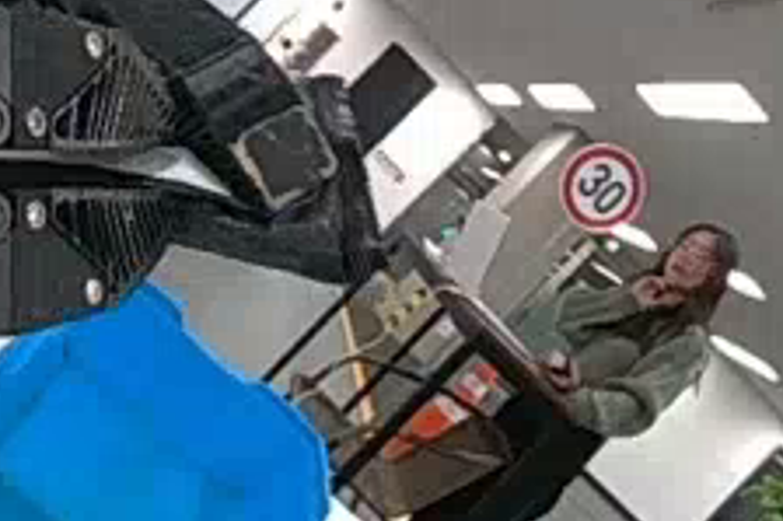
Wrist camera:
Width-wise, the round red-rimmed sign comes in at 44 centimetres.
